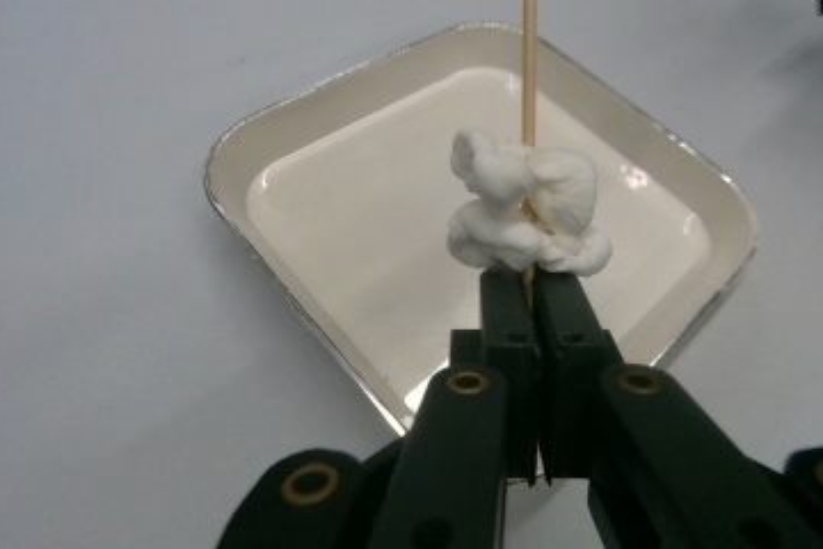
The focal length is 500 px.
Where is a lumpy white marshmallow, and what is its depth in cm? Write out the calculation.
Location: (508, 174)
Endpoints: (526, 266), (535, 150)
Size in the image = sqrt((535 - 526)^2 + (266 - 150)^2) = 116 px
Actual size ≈ 2.3 cm
Distance = focal length * actual size / size in the image = 500 * 2.3 / 116 = 9.9 cm
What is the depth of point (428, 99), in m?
0.209
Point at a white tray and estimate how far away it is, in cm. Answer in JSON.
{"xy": [337, 191], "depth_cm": 17.9}
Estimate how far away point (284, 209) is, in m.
0.171
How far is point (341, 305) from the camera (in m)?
0.156
